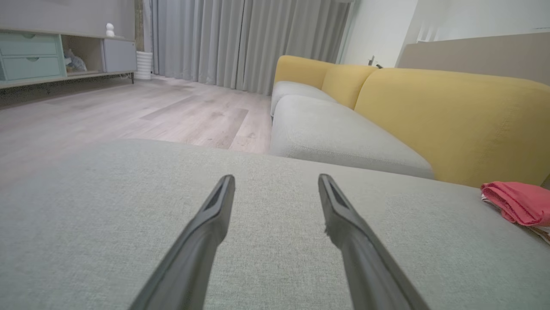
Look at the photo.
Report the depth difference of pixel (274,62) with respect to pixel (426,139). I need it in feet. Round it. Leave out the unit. 8
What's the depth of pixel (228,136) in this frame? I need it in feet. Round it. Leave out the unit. 5
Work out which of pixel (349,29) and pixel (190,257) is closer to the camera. pixel (190,257)
